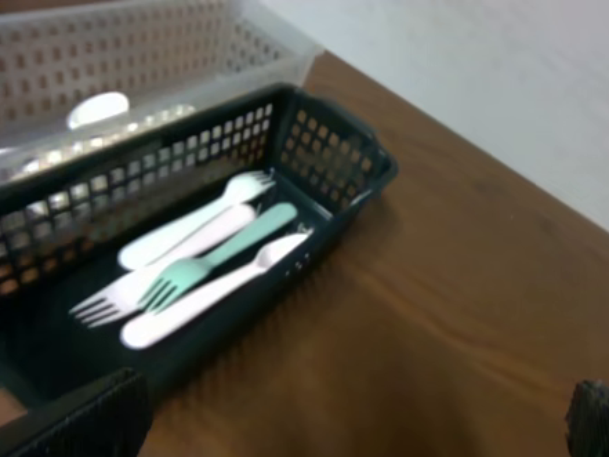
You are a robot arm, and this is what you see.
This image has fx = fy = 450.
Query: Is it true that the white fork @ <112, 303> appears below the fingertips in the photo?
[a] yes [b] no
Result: [b]
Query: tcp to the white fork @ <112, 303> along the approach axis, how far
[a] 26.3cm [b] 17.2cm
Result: [b]
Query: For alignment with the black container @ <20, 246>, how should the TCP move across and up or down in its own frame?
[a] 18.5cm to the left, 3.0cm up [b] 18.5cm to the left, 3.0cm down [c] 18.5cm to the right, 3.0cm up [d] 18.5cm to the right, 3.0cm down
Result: [b]
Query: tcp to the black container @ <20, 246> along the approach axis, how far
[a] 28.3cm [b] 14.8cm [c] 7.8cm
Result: [b]
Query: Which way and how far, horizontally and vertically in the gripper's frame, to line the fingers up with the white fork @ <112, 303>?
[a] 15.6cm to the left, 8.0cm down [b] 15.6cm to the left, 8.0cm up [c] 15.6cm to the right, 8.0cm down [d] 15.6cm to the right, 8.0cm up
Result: [a]
